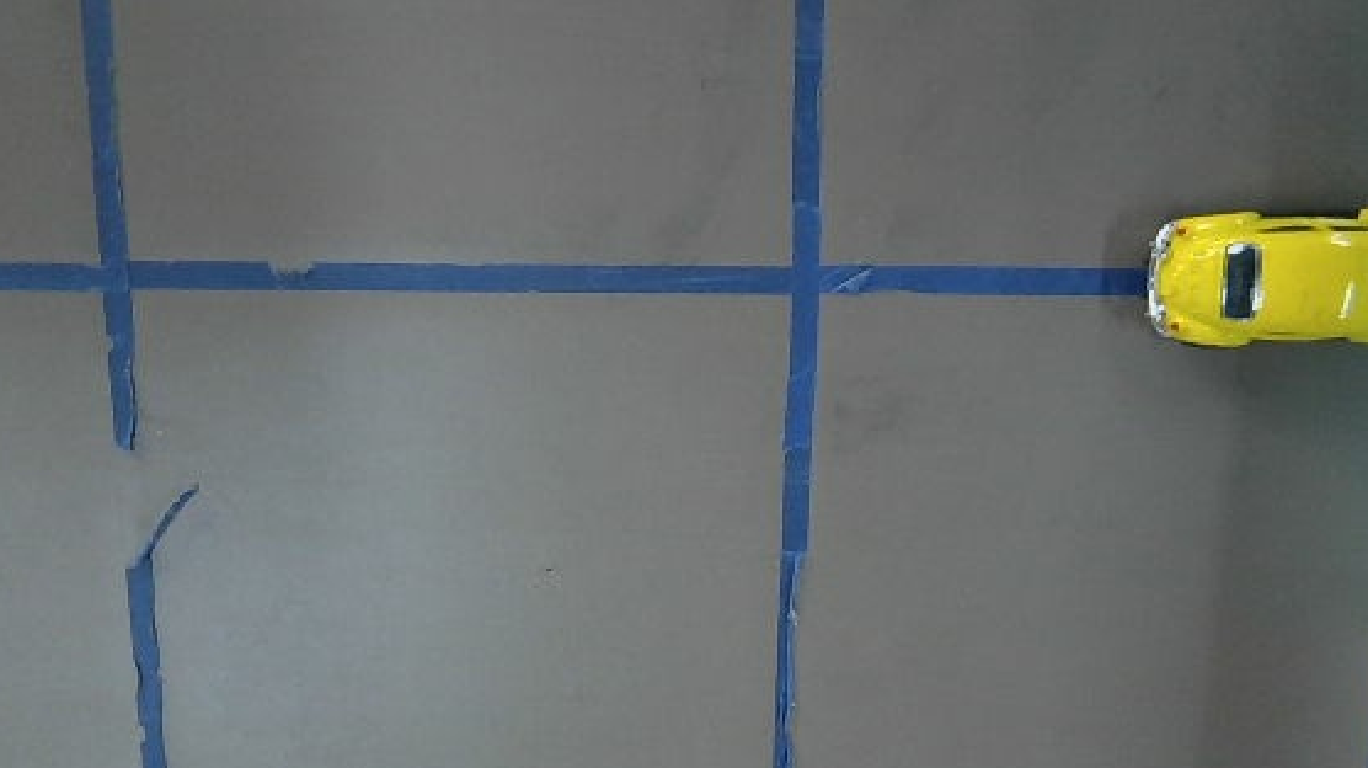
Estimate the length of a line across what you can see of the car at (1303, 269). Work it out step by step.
True size ≈ 4.1 cm
Endpoints: (1303, 218), (1304, 339)
Apparent size = √((1304 - 1303)² + (339 - 218)²) = 121 px
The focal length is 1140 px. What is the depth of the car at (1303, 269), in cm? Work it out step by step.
Distance from the camera = focal length · true size / apparent size = 1140 · 4.1 / 121 = 38.6 cm
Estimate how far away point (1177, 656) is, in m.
0.446
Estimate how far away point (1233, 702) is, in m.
0.450
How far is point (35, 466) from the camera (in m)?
0.418
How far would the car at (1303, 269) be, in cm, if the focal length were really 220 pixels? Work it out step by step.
Distance from the camera = focal length · true size / apparent size = 220 · 4.1 / 121 = 7.5 cm
